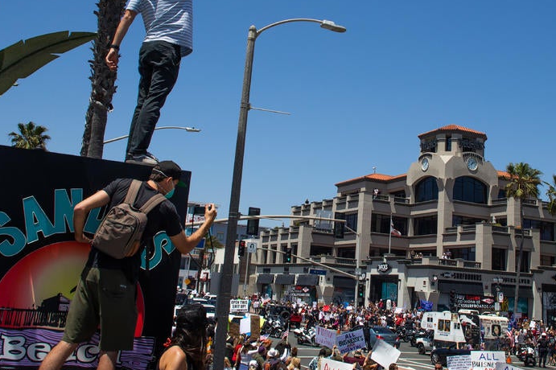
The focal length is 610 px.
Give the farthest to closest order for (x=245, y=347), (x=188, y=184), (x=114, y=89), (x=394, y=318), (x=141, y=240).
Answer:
1. (x=394, y=318)
2. (x=245, y=347)
3. (x=114, y=89)
4. (x=188, y=184)
5. (x=141, y=240)

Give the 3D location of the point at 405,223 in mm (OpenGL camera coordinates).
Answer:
(12405, -3692, -58248)

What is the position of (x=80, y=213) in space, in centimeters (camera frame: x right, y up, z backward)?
(-122, -17, -395)

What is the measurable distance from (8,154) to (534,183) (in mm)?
53101

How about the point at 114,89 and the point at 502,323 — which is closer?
the point at 114,89

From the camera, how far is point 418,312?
44.6 metres

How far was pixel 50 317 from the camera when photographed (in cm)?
431

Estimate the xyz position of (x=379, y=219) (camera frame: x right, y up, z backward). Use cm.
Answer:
(983, -329, -5832)

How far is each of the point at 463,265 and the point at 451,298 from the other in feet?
35.1

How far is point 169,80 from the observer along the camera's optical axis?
5313mm

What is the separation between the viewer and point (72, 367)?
423 centimetres

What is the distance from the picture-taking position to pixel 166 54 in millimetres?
5272

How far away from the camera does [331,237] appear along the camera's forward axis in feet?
204

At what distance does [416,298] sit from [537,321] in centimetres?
971

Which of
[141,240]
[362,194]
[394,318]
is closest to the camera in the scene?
[141,240]

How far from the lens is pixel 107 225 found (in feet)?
12.3

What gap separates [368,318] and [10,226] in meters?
38.6

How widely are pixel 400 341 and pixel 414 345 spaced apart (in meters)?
2.60

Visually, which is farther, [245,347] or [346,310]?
[346,310]

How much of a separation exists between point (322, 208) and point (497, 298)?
67.9 ft

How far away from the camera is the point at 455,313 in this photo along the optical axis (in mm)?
35340

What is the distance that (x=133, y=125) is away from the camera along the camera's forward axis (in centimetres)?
539

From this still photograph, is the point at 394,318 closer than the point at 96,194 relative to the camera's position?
No
